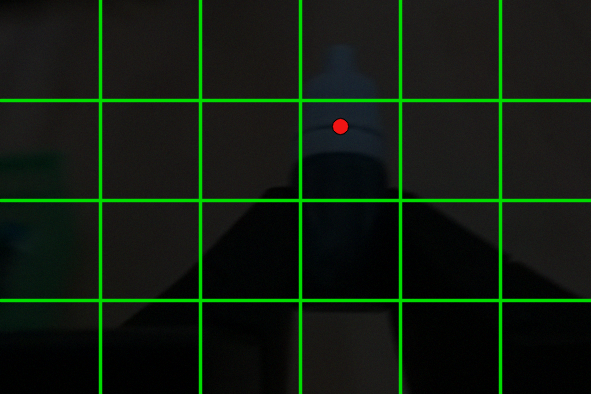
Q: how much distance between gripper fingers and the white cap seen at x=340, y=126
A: 0.7 inches
